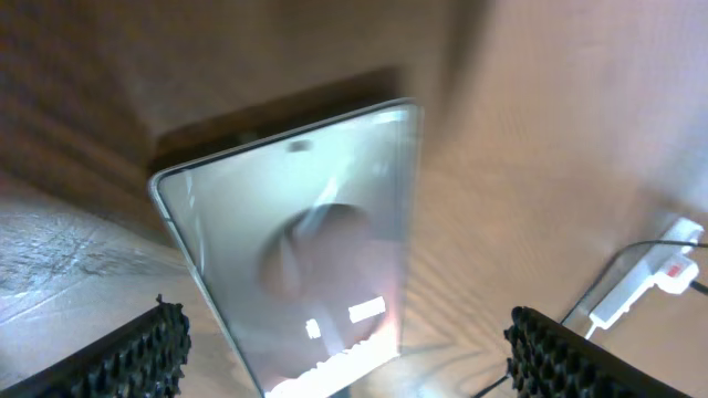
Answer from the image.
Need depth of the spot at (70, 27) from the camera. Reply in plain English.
The spot at (70, 27) has a depth from the camera of 6.8 cm.
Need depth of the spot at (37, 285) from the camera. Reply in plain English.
The spot at (37, 285) has a depth from the camera of 9.1 cm.
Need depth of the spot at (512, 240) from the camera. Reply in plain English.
The spot at (512, 240) has a depth from the camera of 24.0 cm.
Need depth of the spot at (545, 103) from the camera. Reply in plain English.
The spot at (545, 103) has a depth from the camera of 17.2 cm.
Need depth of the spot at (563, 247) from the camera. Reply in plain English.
The spot at (563, 247) has a depth from the camera of 31.0 cm.
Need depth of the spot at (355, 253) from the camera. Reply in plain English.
The spot at (355, 253) has a depth from the camera of 14.2 cm.
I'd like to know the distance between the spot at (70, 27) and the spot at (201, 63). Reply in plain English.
The direct distance between the spot at (70, 27) and the spot at (201, 63) works out to 2.4 cm.
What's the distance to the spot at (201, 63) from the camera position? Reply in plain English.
The spot at (201, 63) sits 8.4 cm from the camera.
